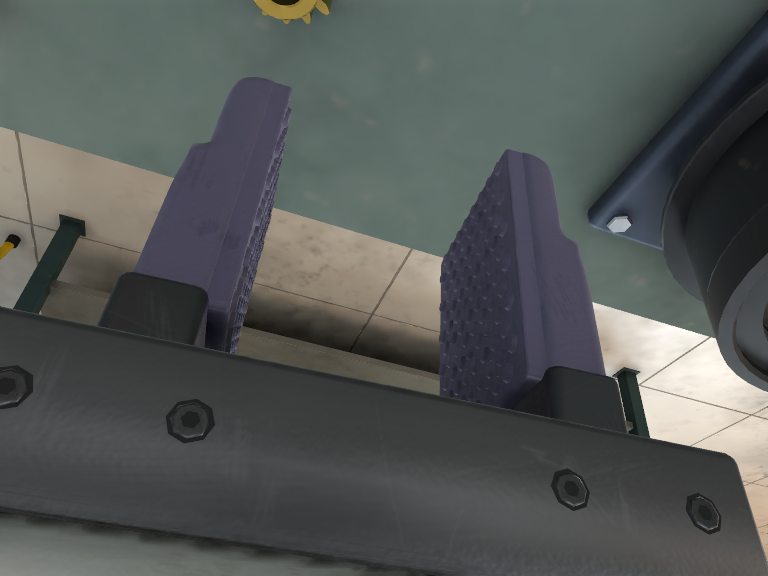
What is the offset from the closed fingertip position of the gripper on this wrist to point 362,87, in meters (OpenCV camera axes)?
(-0.006, -0.049, 0.083)

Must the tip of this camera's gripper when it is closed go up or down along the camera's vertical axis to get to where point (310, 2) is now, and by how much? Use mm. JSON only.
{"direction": "up", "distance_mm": 58}

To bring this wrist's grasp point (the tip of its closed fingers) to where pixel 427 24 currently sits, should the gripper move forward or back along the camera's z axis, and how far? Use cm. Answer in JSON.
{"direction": "forward", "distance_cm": 6.3}

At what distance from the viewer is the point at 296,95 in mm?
216

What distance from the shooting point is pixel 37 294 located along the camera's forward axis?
4.333 ft

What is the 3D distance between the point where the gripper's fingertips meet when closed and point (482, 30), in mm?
94

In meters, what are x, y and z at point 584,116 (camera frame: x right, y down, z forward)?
(0.073, -0.062, 0.215)

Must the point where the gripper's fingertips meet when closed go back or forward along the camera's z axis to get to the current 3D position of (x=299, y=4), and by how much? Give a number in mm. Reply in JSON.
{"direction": "forward", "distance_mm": 38}

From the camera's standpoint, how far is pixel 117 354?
0.063 meters

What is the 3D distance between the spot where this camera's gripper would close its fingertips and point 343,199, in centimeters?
12.8

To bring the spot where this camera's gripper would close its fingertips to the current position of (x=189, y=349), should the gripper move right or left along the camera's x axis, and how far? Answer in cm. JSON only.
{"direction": "left", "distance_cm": 2.0}

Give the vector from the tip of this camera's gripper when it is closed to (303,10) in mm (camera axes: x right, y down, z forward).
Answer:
(-21, -57, 39)

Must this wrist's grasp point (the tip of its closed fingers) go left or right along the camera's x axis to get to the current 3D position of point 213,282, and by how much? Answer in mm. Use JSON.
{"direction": "left", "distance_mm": 22}

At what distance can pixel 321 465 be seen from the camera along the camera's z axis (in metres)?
0.062

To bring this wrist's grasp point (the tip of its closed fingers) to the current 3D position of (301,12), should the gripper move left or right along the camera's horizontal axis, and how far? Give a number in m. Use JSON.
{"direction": "left", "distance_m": 0.022}

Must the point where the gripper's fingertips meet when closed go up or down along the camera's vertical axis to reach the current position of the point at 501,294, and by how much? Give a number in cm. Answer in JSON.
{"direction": "down", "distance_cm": 2.3}

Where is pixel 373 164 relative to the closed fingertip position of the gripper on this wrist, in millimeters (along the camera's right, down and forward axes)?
(-3, -28, 110)

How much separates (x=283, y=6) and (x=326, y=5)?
15mm
